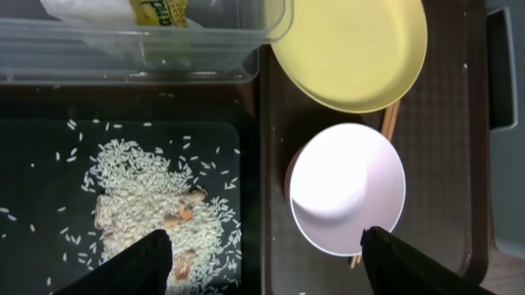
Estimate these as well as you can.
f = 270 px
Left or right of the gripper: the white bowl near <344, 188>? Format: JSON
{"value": "right"}
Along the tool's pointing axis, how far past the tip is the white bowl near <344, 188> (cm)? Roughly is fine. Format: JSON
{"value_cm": 17}
